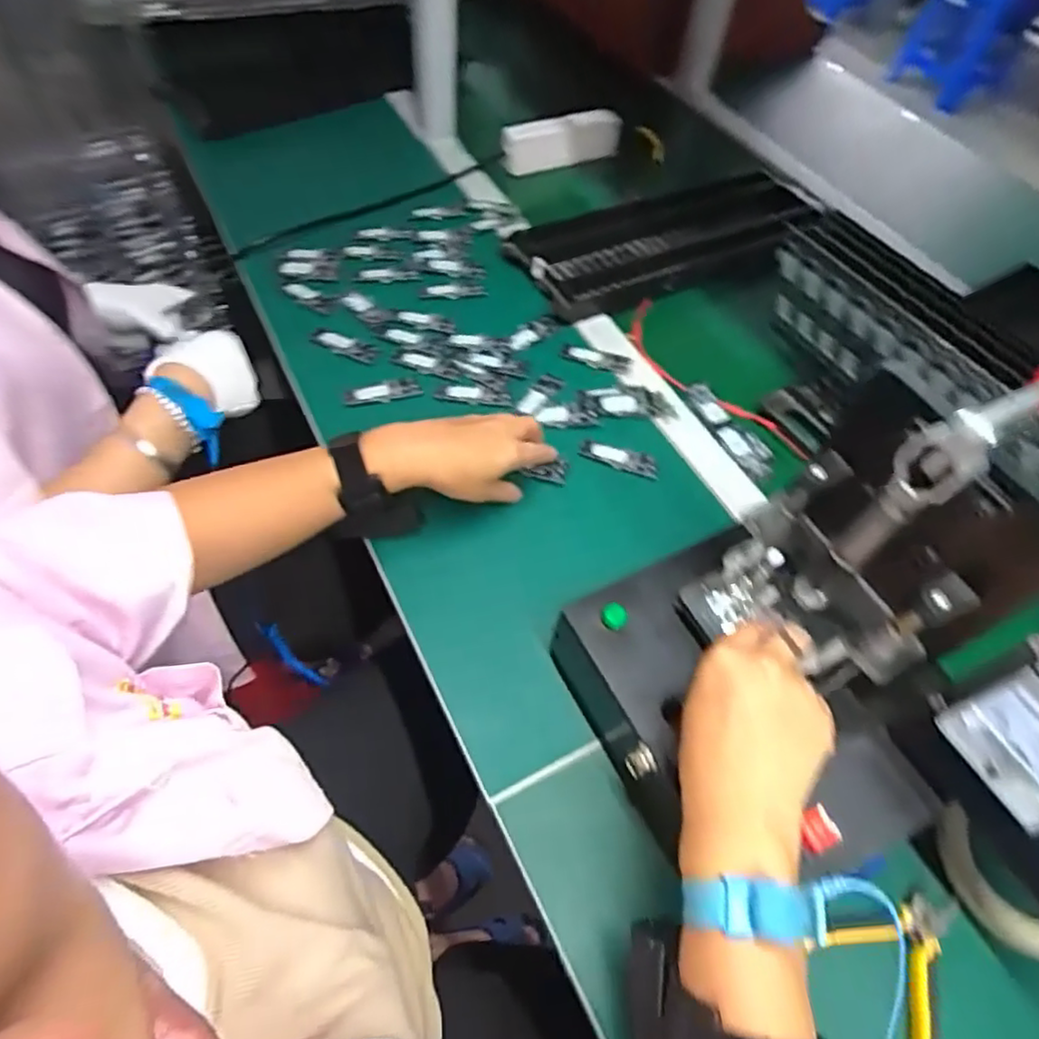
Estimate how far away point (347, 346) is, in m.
0.652
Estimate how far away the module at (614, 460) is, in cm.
60.3
